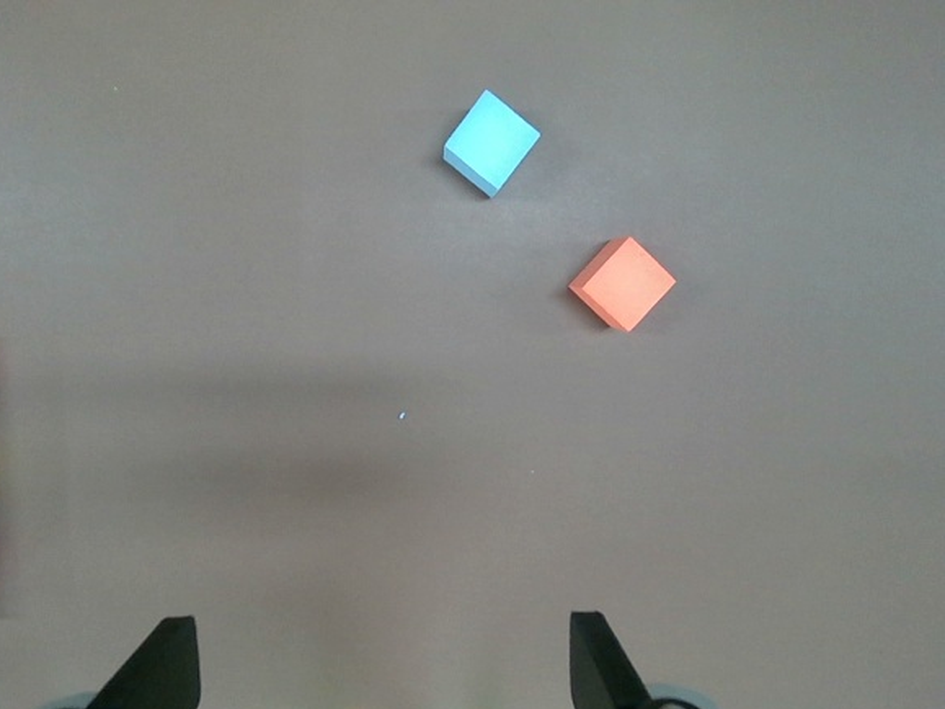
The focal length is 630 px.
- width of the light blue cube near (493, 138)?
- 60 mm
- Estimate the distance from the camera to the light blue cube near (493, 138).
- 542 mm
